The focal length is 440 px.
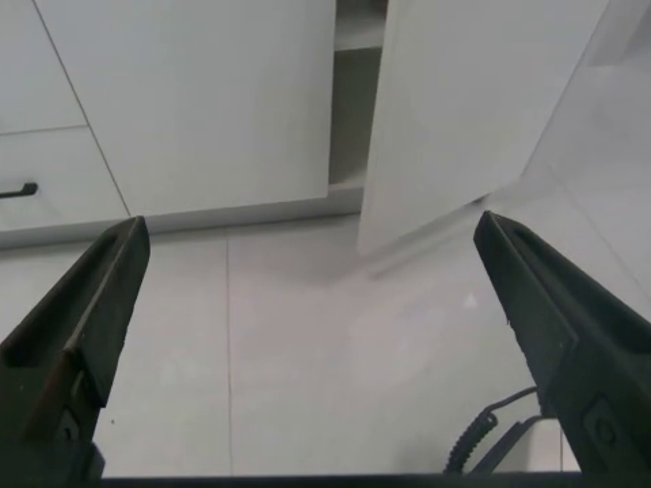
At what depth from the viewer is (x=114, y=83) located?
62.1 cm

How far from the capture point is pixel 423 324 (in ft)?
2.73

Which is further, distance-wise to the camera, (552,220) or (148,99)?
(552,220)

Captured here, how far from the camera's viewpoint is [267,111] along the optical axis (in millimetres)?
704

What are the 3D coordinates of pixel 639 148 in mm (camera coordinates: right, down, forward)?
(763, -233, 1169)

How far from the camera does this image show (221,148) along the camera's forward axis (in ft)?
2.43

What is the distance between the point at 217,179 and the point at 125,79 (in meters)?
0.23

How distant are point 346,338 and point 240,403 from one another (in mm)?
216

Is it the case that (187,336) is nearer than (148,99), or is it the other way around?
(148,99)

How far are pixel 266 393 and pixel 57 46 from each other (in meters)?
0.60

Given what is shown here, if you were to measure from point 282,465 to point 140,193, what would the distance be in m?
0.52

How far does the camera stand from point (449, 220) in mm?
994

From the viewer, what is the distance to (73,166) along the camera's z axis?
71.3cm

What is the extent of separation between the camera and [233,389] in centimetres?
73.9

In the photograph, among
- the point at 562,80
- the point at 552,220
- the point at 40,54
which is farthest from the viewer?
the point at 552,220

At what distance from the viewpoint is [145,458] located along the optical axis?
2.178 feet

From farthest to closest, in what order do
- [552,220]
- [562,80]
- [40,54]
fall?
1. [552,220]
2. [562,80]
3. [40,54]

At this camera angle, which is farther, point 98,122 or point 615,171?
point 615,171

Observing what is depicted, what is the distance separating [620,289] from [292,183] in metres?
0.65

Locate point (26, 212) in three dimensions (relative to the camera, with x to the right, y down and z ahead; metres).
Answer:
(-0.549, -0.059, 0.771)

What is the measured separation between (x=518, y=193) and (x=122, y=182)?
2.758 feet

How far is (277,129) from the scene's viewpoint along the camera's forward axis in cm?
73.2

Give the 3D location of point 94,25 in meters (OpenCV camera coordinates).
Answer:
(-0.301, -0.286, 0.557)
